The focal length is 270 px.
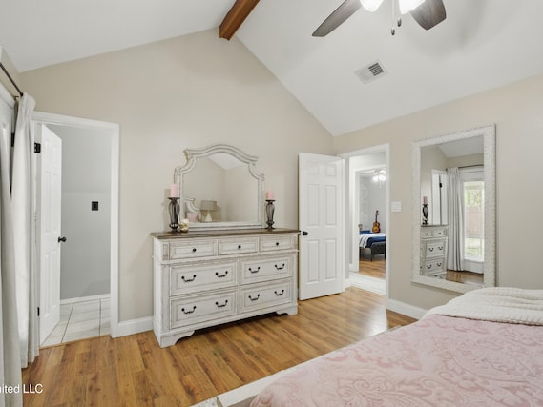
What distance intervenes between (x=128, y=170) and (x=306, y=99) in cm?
253

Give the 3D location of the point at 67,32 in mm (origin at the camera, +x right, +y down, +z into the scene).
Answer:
(-1596, -1333, 2064)

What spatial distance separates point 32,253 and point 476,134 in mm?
4128

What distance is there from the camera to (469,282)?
276 cm

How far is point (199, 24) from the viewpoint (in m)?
2.95

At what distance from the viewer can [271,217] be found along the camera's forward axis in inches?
134

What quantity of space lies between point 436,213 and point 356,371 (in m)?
2.66

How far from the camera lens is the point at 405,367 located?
3.11 feet

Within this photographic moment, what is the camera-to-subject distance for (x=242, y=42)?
3431mm

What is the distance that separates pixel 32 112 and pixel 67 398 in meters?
2.22

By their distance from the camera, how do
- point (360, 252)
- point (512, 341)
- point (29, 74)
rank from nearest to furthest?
point (512, 341) < point (29, 74) < point (360, 252)

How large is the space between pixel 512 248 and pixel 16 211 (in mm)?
4134

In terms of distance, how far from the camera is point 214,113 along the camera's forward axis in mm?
3189

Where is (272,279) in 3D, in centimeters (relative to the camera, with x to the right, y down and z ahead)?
(1, 86, 303)

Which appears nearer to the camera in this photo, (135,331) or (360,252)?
(135,331)

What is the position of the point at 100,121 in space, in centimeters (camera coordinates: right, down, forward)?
(-165, -79, 255)

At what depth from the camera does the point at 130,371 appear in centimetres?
203

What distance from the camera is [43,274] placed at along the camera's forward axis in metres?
2.45

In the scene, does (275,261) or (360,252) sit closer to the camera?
(275,261)

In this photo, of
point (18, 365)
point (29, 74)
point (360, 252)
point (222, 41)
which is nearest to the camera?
point (18, 365)

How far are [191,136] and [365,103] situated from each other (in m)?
2.19

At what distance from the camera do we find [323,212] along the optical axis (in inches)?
155

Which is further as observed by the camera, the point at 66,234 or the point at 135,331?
the point at 66,234
